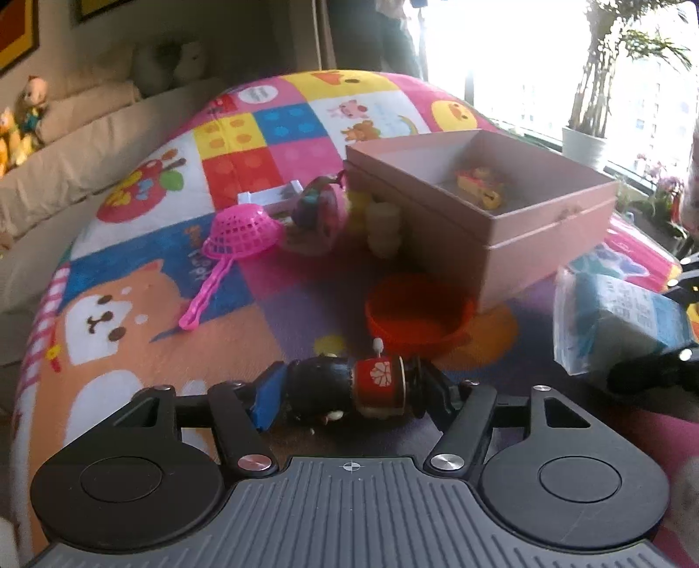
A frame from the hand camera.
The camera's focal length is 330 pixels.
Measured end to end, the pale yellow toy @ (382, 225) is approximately 4.3 cm.
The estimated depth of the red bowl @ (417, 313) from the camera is 20.3 cm.
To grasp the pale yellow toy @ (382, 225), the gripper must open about 2.6 cm.
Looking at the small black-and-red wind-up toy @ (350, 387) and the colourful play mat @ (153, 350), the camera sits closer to the small black-and-red wind-up toy.
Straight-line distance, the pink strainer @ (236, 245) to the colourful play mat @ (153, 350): 11.8 cm.
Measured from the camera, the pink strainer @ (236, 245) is 27.2 cm away.
